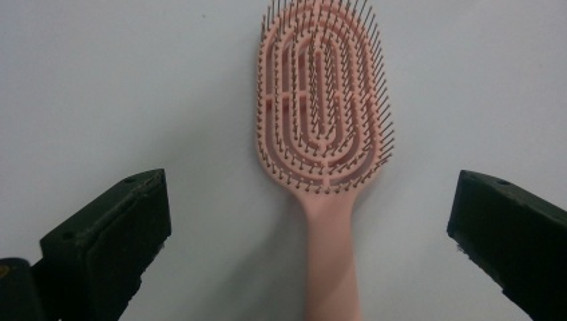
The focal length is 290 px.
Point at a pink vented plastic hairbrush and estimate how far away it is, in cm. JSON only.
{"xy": [325, 133], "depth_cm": 15.8}
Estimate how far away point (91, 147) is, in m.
0.17
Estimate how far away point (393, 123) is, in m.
0.17
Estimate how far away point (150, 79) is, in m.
0.18
